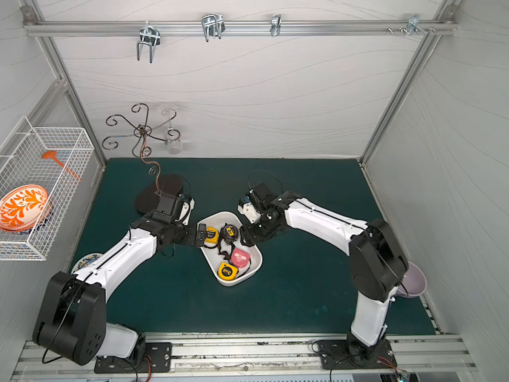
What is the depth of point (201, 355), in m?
0.76
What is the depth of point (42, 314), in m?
0.43
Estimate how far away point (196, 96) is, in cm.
102.7
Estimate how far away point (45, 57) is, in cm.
86.9
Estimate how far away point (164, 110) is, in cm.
91.4
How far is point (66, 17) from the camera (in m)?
0.81
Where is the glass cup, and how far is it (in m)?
(173, 145), 1.027 m
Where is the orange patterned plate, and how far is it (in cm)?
(19, 210), 64.5 cm
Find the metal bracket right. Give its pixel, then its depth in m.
(414, 24), 0.780 m
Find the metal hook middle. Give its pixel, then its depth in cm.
(213, 25), 78.2 cm
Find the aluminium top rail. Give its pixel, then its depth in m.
(207, 28), 0.776 m
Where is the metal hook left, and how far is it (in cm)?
(149, 35), 79.6 cm
